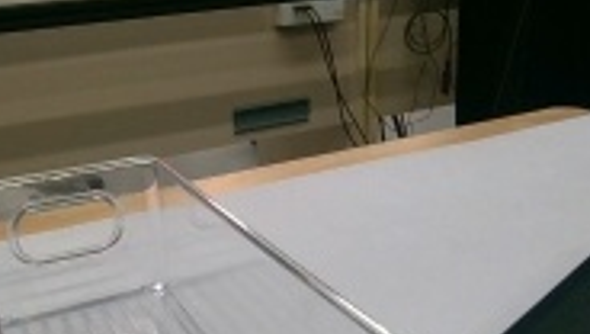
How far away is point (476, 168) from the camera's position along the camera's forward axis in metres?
0.56

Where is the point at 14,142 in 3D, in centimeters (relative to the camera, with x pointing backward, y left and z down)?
(-143.4, 59.8, -5.2)

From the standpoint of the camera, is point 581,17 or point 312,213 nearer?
point 312,213

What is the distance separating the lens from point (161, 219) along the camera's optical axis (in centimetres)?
34.8

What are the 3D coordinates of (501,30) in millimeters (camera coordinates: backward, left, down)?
(-1593, -442, -292)

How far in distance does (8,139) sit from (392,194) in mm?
1144

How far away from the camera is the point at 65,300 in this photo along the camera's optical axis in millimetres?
357

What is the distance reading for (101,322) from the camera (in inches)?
13.16

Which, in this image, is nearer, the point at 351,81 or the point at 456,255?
the point at 456,255

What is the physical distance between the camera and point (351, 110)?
185.1 centimetres

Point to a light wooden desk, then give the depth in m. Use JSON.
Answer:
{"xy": [149, 46], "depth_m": 1.531}

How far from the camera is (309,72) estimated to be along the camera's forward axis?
175.9 cm

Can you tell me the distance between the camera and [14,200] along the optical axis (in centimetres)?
31.5

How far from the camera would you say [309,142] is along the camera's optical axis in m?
1.91

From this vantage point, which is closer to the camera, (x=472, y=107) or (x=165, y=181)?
(x=165, y=181)

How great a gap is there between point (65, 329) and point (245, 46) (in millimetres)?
1372

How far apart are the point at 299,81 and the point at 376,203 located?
128.5cm

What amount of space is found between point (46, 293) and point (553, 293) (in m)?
0.26
